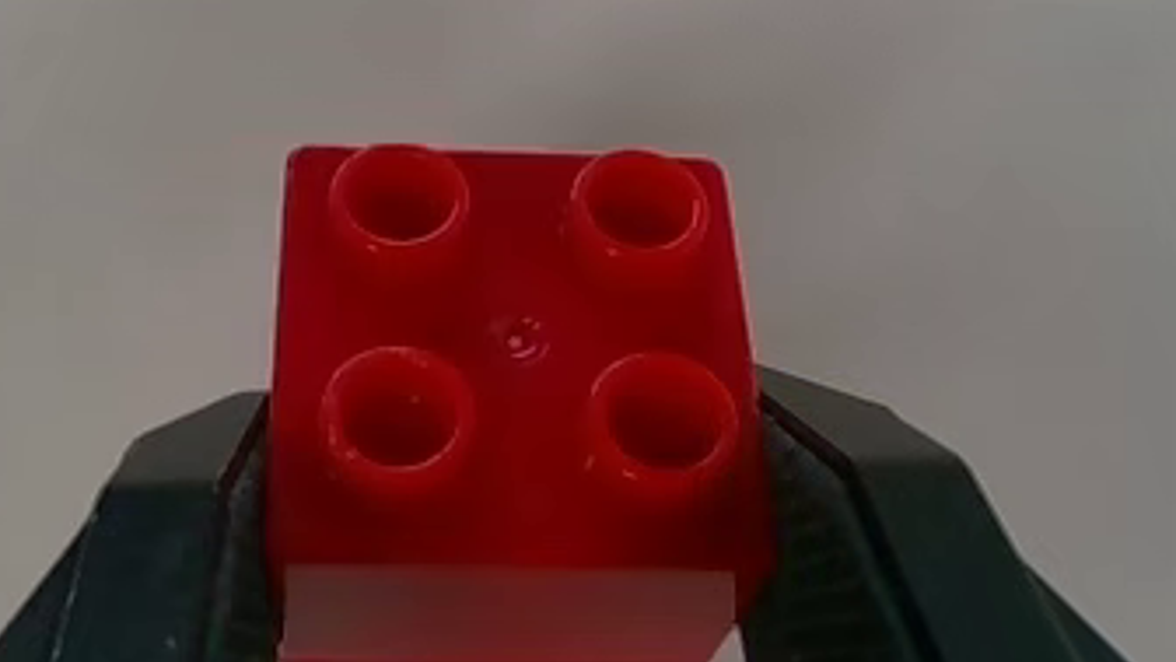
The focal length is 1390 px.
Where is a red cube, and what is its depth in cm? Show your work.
Position in the image: (519, 537)
Edge pixels: (271, 439), (757, 439)
Span in the image = 757 - 271 = 486 px
Physical span: about 3.0 cm
Depth = focal length * physical span / span in the image = 1390 * 3.0 / 486 = 8.6 cm
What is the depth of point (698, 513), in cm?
8.3
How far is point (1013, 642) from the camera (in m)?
0.064
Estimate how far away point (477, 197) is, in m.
0.093
